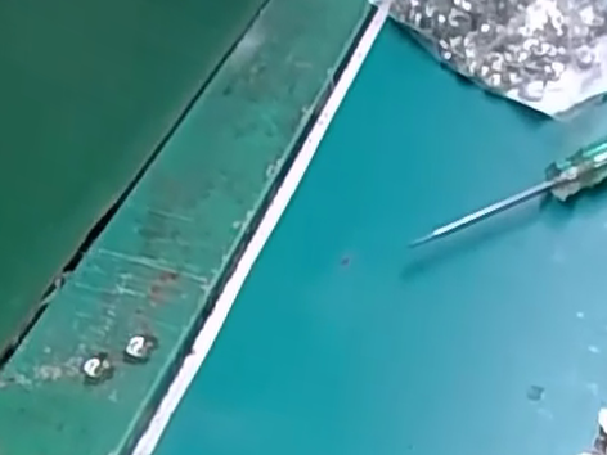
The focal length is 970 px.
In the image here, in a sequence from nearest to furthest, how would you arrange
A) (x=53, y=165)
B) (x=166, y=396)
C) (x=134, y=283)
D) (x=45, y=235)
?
(x=166, y=396), (x=134, y=283), (x=45, y=235), (x=53, y=165)

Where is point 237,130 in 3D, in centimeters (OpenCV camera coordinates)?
(-2.5, -3.8, 37.9)

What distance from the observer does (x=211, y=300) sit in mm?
315

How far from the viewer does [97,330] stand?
1.006ft

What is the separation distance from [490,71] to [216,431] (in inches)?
7.75

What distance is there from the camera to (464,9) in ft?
1.351

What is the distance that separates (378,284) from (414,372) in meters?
0.039

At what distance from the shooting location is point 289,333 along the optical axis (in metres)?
0.305

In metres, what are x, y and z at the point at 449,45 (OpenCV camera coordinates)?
(0.062, -0.077, 0.406)

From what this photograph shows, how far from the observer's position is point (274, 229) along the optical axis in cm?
34.1

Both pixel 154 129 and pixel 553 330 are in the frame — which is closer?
pixel 553 330

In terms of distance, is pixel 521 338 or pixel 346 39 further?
pixel 346 39

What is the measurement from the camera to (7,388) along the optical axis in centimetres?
29.3

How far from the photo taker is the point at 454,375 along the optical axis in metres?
0.286

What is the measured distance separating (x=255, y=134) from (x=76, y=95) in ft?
0.335

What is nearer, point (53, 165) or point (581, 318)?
point (581, 318)

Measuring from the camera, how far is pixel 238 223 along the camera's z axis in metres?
0.338

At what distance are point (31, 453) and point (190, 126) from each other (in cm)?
15.4

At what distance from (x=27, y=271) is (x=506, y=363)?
164mm

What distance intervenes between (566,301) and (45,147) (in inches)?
8.75

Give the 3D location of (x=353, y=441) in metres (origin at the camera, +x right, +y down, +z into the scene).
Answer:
(0.014, 0.060, 0.271)

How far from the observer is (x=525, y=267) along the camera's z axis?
316 mm

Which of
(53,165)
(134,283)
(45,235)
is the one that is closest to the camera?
(134,283)
